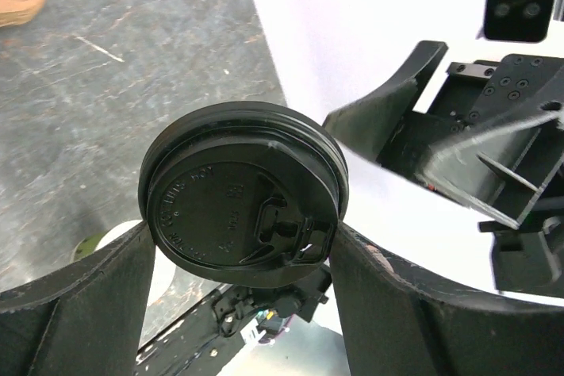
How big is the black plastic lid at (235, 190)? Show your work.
Physical size ≈ 8.1 cm
Edge pixels: (140, 177), (345, 207)
Apparent size = sqrt((345 - 140)^2 + (207 - 177)^2) = 207 px
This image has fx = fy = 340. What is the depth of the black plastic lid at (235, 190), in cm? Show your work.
Distance = focal length * physical size / apparent size = 340 * 8.1 / 207 = 13.3 cm
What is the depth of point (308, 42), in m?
0.697
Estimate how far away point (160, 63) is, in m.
0.525
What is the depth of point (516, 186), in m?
0.189
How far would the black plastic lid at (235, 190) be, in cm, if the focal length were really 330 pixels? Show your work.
Distance = focal length * physical size / apparent size = 330 * 8.1 / 207 = 12.9 cm
